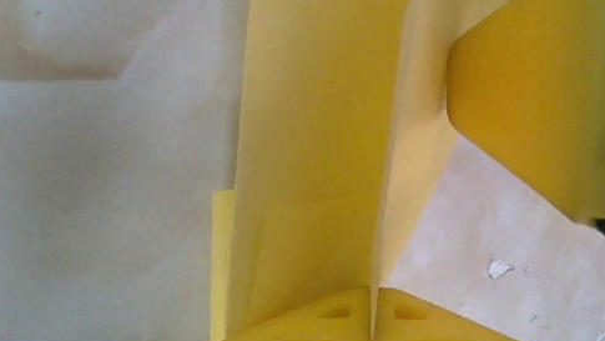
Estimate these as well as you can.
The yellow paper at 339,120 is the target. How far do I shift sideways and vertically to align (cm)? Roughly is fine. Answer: left 1 and up 3
